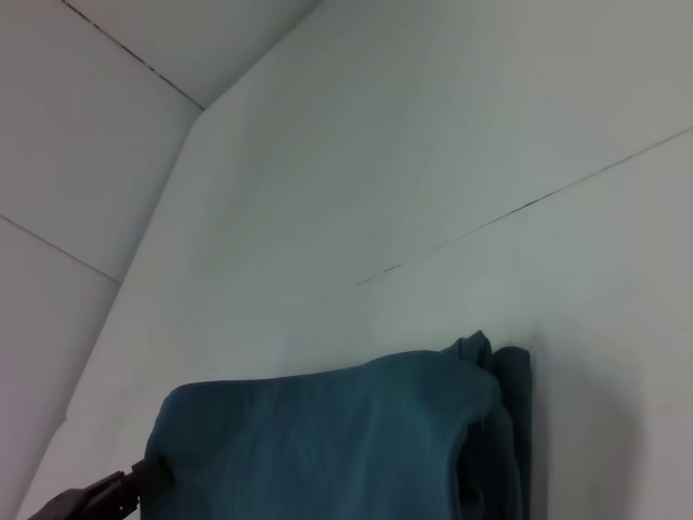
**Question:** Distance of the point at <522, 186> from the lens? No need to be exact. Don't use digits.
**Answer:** forty-one centimetres

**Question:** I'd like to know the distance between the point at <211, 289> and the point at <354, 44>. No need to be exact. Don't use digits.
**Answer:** thirty-three centimetres

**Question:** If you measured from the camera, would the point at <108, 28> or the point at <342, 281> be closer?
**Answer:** the point at <342, 281>

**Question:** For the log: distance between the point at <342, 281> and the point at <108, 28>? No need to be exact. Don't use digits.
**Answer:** eighty-one centimetres

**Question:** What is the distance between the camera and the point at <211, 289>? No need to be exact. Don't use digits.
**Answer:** seventy-one centimetres

